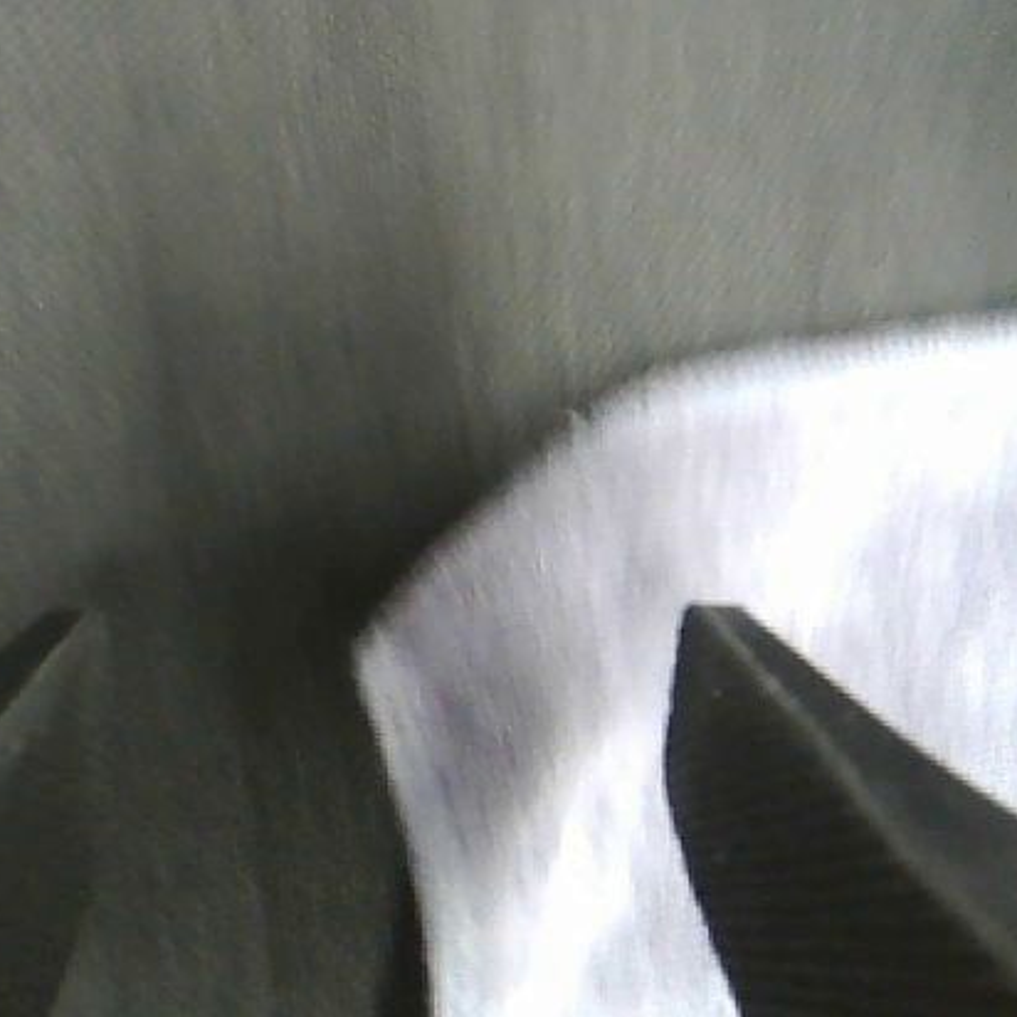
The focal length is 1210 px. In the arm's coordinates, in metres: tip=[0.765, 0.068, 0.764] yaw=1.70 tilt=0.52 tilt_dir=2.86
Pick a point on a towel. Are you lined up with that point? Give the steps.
Towel: at (946, 502)
Spot straight below the gripper: (329, 659)
Offset right in the image: about 0.083 m
Offset up in the image: about 0.020 m
Image right, in the arm's axes = (cos(yaw), sin(yaw)) = (cos(1.70), sin(1.70)) = (-0.129, 0.992)
Image up, in the arm's axes = (-sin(yaw), cos(yaw)) = (-0.992, -0.129)
Move = offset right * image right + offset up * image up = 0.083 * (-0.129, 0.992) + 0.020 * (-0.992, -0.129) = (-0.031, 0.080) m
New position = tip + move = (0.765, 0.068) + (-0.031, 0.080) = (0.734, 0.148) m
Distance to move = sqrt((-0.031)^2 + 0.080^2) = 0.086 m
Lined up (within 0.02 m)? 0.086 >= 0.02, so no
